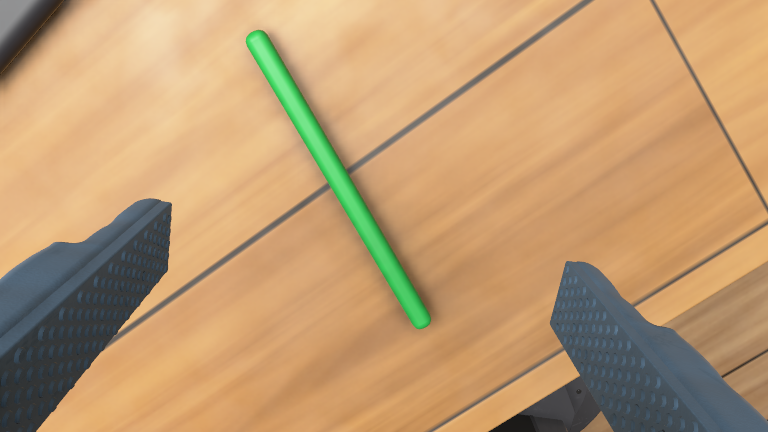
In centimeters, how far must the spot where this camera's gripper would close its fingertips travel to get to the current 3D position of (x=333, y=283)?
10.5

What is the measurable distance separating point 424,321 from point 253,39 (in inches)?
5.99

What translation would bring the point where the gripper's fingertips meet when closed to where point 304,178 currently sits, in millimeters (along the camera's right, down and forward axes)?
(-32, -34, 86)

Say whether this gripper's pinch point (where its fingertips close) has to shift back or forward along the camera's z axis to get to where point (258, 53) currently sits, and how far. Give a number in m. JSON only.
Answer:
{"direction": "forward", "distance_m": 0.059}

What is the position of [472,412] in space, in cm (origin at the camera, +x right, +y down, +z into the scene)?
(4.7, 10.4, 33.4)

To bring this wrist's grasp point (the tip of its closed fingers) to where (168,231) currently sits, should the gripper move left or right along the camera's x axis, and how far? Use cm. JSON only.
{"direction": "left", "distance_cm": 6.3}

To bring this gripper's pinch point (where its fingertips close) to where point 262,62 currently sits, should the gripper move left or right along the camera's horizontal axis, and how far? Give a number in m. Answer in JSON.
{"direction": "left", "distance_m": 0.047}

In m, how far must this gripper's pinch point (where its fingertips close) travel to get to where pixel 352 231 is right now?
0.10

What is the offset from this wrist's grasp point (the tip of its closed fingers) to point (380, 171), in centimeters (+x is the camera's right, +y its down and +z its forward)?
(0.4, -3.7, 8.6)

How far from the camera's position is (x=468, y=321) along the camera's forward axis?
1.042ft

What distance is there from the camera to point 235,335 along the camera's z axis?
31.7cm

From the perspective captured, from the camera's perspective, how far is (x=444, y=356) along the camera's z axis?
323mm

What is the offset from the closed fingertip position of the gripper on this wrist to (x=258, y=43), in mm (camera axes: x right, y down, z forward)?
(-48, -89, 58)

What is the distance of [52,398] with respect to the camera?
0.426 feet

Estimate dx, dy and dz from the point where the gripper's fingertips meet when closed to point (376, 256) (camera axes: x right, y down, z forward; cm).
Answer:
(0.2, 0.3, 8.8)

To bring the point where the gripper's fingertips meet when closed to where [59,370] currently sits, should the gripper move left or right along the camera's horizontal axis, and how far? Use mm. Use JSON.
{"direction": "left", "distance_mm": 62}

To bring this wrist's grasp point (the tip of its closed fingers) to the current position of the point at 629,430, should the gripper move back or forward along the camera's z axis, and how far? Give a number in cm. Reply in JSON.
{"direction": "back", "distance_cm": 5.8}

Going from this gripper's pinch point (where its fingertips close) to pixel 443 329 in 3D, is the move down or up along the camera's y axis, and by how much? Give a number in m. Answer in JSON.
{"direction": "down", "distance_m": 0.041}
